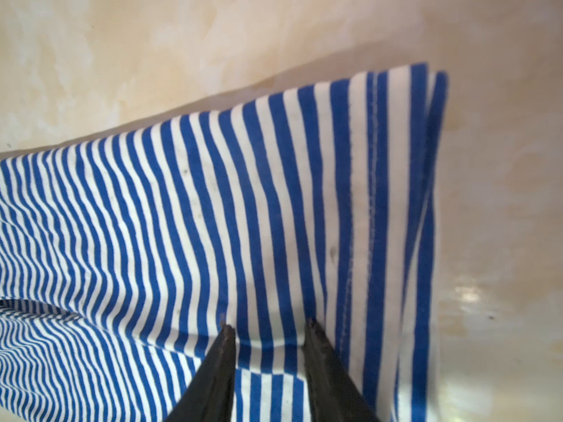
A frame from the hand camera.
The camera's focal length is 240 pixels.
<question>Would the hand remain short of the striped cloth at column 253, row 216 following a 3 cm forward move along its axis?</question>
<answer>No.</answer>
